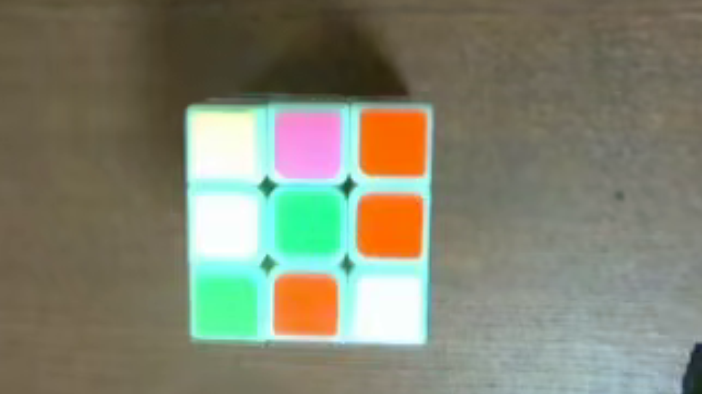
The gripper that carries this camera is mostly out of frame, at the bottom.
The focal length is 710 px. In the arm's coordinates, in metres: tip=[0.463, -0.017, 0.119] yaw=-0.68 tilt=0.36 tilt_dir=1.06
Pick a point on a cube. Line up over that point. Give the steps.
Cube: pixel (306, 166)
Spot straight below the gripper: (322, 262)
Offset right in the image ≈ -0.004 m
Offset up in the image ≈ 0.022 m
Image right, in the arm's axes = (cos(yaw), sin(yaw)) = (cos(-0.68), sin(-0.68)) = (0.778, -0.629)
Image up, in the arm's axes = (-sin(yaw), cos(yaw)) = (0.629, 0.778)
Move = offset right · image right + offset up · image up = -0.004 · (0.778, -0.629) + 0.022 · (0.629, 0.778) = (0.011, 0.020) m
New position = tip + move = (0.463, -0.017) + (0.011, 0.020) = (0.474, 0.003) m
Distance to move = √(0.011² + 0.020²) = 0.023 m
Lined up already (within 0.02 m)? 0.023 ≥ 0.02, so no
